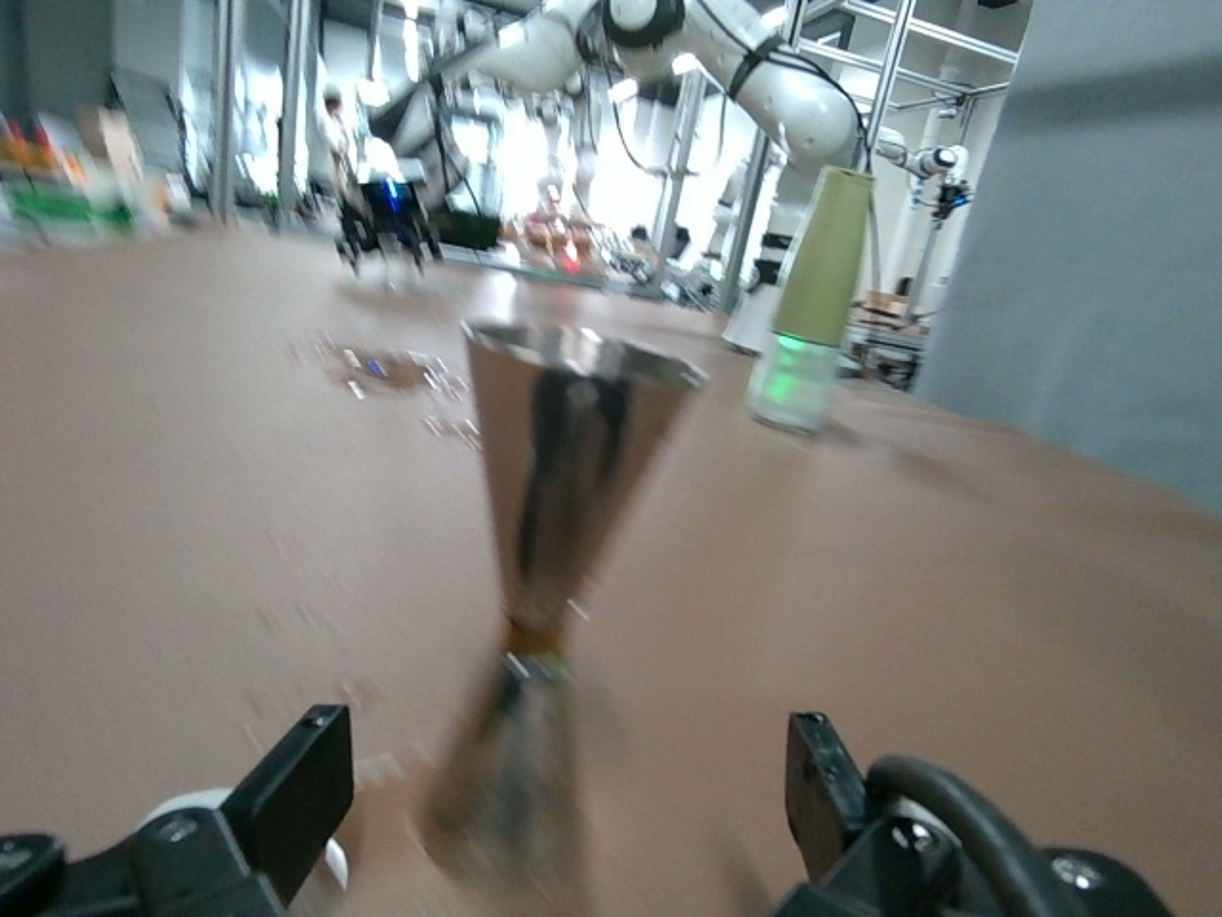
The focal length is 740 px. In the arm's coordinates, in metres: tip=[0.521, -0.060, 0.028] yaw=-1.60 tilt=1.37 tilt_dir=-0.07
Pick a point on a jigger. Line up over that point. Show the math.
Jigger: at (579, 405)
Going straight down, the gripper lands at: (551, 853)
Error right in the image ≈ -0.011 m, after correcting for the viewing angle (in raw pixels, the point is right of the landing spot)
Error up in the image ≈ 0.042 m
Image right, in the arm's axes = (cos(yaw), sin(yaw)) = (cos(-1.60), sin(-1.60)) = (-0.029, -1.000)
Image up, in the arm's axes = (-sin(yaw), cos(yaw)) = (1.000, -0.029)
Move = error right × image right + error up × image up = -0.011 × (-0.029, -1.000) + 0.042 × (1.000, -0.029) = (0.042, 0.010) m
New position = tip + move = (0.521, -0.060) + (0.042, 0.010) = (0.563, -0.050) m
Length of the move = √(0.042² + 0.010²) = 0.043 m
Already lined up (within 0.02 m)? 0.043 ≥ 0.02, so no
